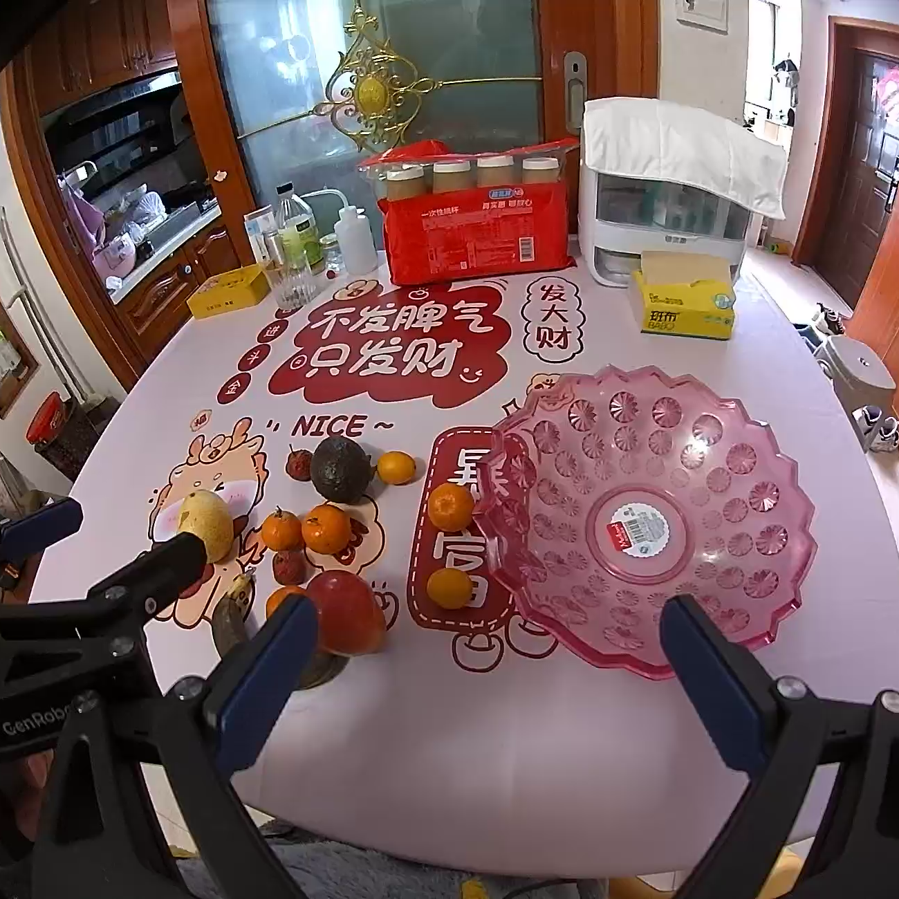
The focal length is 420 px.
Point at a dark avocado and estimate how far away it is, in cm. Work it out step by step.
Location: (340, 463)
Edge pixels: (324, 496), (356, 443)
Span in the image = √((356 − 324)² + (496 − 443)²) = 62 px
Actual span ≈ 5.7 cm
Depth = focal length × actual span ÷ span in the image = 420 × 5.7 ÷ 62 = 38.6 cm
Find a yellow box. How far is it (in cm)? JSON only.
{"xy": [682, 292], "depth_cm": 47.8}
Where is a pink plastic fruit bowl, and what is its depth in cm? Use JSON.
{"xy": [628, 491], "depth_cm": 37.4}
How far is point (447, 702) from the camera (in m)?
0.281
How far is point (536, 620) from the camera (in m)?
0.249
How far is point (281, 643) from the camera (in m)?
0.090
